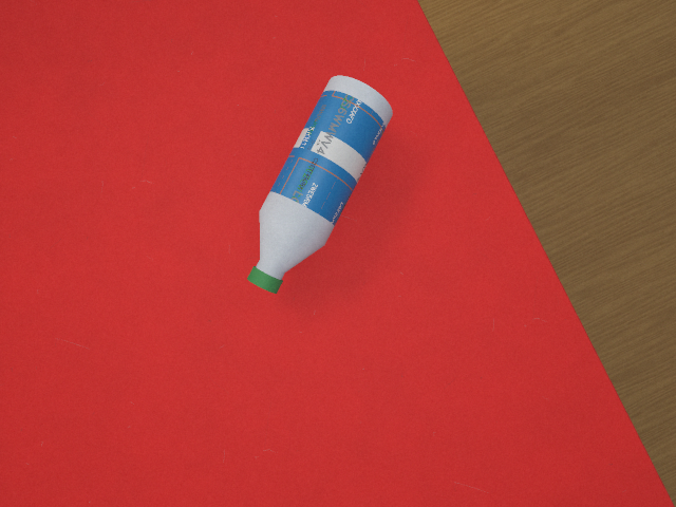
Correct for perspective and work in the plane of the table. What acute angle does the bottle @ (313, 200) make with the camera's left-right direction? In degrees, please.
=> 63 deg
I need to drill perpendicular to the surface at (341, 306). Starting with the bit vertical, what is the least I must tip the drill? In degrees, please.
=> 0 deg
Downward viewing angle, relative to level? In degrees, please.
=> 87 deg
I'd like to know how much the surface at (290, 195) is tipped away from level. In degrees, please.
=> 16 deg
